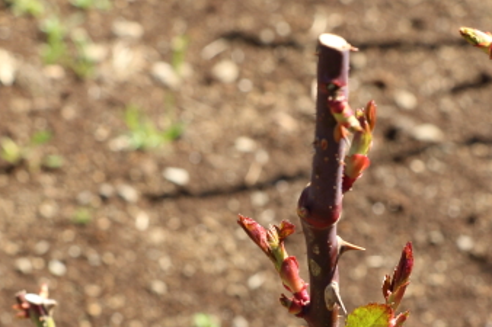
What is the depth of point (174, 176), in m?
3.062
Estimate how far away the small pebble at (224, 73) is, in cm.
352.4
